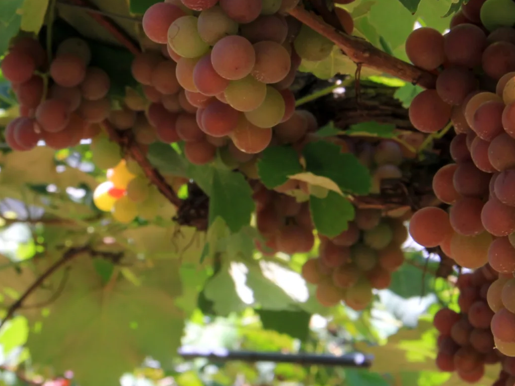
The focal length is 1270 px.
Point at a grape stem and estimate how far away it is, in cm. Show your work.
Position in the image: (364, 51)
Endpoints: (290, 11), (430, 85)
Size in the image = √((430 - 290)² + (85 - 11)²) = 158 px
Real size ≈ 8.9 cm
Distance from the camera = focal length · real size / size in the image = 1270 · 8.9 / 158 = 71.5 cm
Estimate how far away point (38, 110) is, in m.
0.859
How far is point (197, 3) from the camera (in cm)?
61.7
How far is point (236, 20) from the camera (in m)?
0.623
